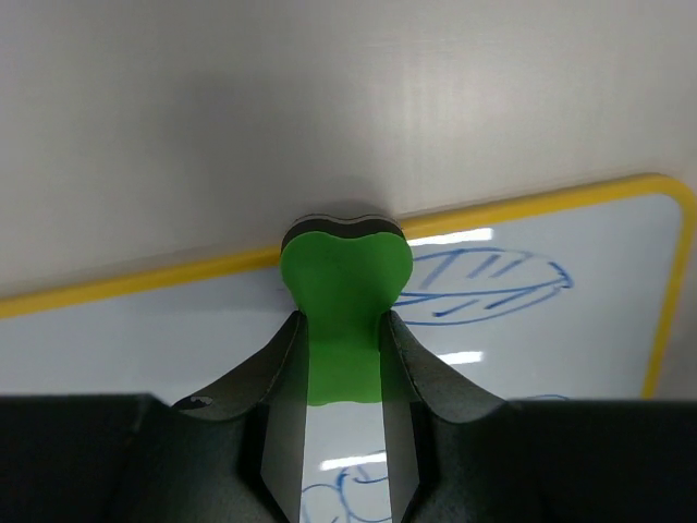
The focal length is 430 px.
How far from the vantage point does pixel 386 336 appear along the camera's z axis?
117 millimetres

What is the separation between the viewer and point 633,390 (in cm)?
19.9

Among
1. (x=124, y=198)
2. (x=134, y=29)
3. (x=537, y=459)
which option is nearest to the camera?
(x=537, y=459)

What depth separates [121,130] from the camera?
0.125m

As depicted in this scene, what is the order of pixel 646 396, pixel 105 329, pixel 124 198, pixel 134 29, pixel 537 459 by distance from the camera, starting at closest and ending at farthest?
pixel 537 459 → pixel 134 29 → pixel 124 198 → pixel 105 329 → pixel 646 396

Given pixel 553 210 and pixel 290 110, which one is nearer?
pixel 290 110

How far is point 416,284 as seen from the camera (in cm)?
15.9

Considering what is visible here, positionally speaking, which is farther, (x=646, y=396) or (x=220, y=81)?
(x=646, y=396)

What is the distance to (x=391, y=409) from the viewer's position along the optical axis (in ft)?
0.311

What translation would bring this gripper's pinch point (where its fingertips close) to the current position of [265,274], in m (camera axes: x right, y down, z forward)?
(-0.029, -0.015, 0.002)

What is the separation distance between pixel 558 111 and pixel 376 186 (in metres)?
0.062

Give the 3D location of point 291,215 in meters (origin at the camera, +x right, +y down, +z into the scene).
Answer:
(-0.020, -0.018, 0.143)

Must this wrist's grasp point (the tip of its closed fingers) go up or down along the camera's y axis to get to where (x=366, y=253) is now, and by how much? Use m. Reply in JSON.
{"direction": "up", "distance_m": 0.022}

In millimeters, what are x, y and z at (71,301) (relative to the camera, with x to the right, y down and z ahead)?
(-99, 12, 149)

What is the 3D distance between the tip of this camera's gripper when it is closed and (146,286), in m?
0.071

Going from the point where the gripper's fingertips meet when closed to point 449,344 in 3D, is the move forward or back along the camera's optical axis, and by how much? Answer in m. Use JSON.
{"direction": "forward", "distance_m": 0.025}

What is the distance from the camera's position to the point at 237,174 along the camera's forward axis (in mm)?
135

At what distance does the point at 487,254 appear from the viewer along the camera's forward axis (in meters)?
0.156

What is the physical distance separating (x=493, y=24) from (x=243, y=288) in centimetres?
11.5

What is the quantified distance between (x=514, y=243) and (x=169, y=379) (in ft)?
0.470

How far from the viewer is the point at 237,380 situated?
0.276 feet

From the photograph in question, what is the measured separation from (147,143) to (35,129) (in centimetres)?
3.1

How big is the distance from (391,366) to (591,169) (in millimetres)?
103

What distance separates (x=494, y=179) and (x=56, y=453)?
0.139 meters

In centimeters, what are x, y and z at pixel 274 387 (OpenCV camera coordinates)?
(-1.4, 2.2, 8.1)

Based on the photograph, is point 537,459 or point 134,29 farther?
point 134,29

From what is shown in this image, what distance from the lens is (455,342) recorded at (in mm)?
174
